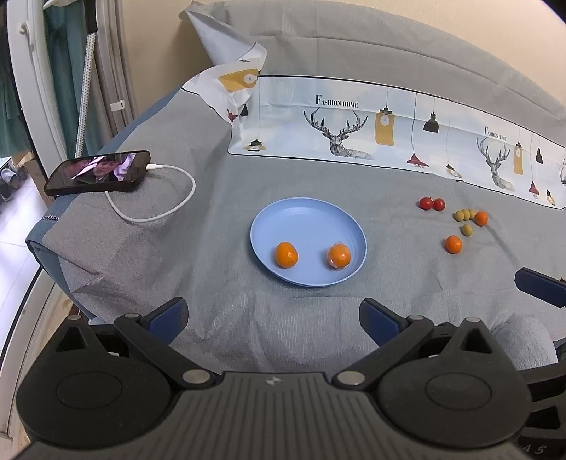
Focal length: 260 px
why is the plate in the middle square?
The plate isn't square, it's round.
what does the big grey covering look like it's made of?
It looks like woven fabric.
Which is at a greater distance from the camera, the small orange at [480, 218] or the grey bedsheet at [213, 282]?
The small orange.
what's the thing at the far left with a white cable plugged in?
a black smartphone
